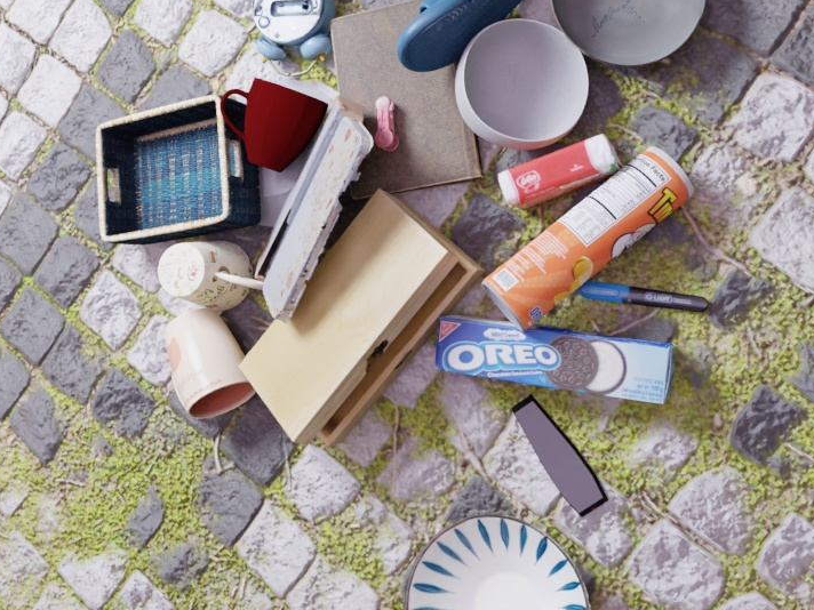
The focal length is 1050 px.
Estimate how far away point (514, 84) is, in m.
1.039
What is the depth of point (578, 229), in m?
0.982
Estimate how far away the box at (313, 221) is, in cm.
109.2
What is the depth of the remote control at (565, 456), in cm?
104.7
